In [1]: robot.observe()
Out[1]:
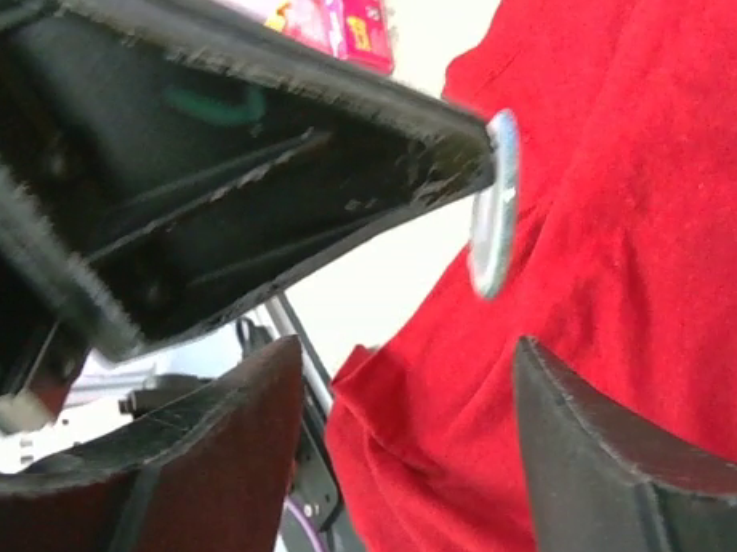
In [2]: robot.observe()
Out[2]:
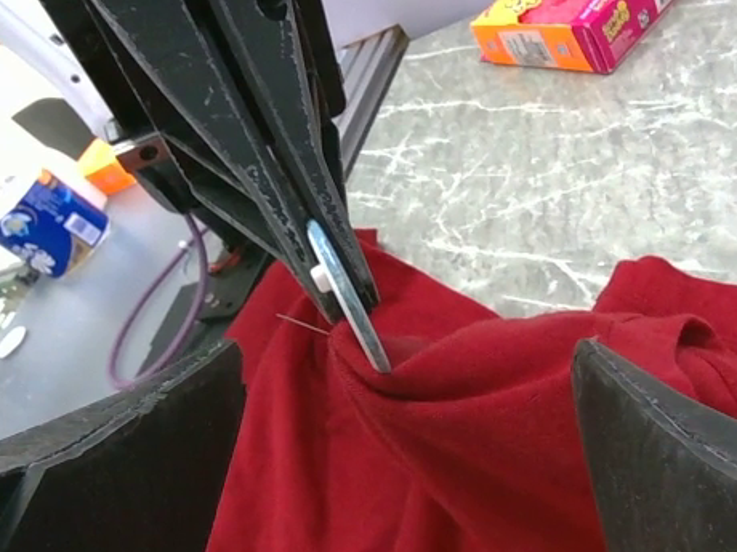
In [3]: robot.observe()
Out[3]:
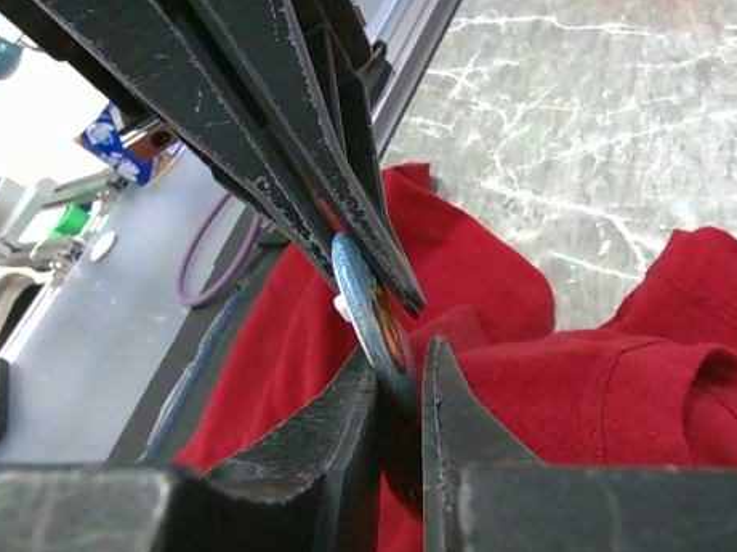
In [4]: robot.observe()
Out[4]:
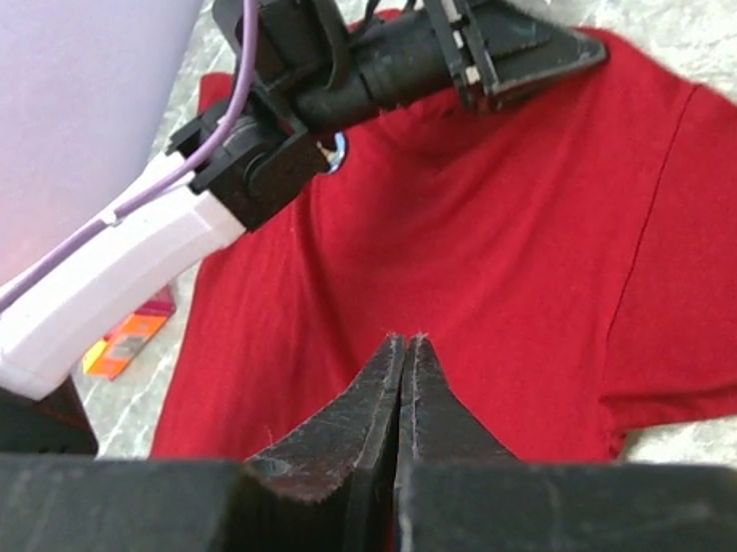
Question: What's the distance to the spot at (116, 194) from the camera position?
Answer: 84.7 cm.

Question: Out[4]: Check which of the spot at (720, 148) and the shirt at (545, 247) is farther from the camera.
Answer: The shirt at (545, 247).

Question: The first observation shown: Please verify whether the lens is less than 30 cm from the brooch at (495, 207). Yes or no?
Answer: Yes.

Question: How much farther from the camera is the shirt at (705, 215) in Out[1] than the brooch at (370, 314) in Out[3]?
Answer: 14.5 cm.

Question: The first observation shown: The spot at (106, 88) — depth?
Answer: 11.4 cm.

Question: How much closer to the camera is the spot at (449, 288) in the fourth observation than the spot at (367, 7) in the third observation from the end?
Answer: 23.0 cm.

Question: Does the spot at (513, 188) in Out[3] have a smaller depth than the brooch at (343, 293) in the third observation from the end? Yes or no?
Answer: No.

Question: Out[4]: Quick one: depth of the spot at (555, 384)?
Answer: 39.3 cm.

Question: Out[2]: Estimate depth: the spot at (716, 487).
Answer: 7.0 cm.

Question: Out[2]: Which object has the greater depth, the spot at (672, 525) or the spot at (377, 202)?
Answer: The spot at (377, 202).

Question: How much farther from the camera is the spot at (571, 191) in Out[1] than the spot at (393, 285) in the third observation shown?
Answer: 17.0 cm.

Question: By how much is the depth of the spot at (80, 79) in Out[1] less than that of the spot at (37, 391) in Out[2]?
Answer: 54.1 cm.

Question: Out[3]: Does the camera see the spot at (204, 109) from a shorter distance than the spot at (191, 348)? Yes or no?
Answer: Yes.

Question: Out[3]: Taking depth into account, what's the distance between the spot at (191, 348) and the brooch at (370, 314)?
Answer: 41.9 cm.

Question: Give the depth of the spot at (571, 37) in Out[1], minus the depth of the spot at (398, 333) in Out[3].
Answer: 20.0 cm.

